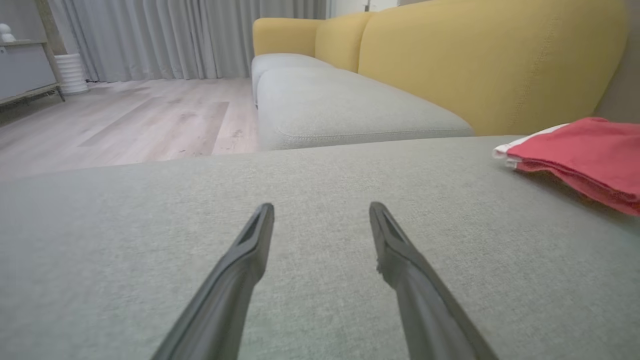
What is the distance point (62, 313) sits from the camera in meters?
0.137

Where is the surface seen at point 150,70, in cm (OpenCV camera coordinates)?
(-209.5, -149.6, 294.7)

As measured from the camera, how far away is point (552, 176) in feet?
0.976

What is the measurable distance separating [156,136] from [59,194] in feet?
4.449

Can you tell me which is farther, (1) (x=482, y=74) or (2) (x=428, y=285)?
(1) (x=482, y=74)

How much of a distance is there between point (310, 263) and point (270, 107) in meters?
0.636

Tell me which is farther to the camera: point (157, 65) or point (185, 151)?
point (157, 65)

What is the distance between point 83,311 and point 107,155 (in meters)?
1.388

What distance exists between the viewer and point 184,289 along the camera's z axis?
0.154 metres

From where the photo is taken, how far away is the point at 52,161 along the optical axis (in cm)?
110.1

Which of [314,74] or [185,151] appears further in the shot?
[185,151]

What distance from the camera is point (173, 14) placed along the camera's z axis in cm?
272.3

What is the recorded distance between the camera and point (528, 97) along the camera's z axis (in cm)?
57.9

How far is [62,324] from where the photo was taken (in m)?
0.133

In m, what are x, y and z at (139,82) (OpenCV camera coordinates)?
(-2.125, -1.289, 2.803)

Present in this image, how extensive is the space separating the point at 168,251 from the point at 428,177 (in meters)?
0.264

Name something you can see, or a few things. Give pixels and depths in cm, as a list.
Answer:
- white ribbed bin (70, 72): 216.9 cm
- garment (585, 150): 25.1 cm

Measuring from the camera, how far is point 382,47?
1199 millimetres
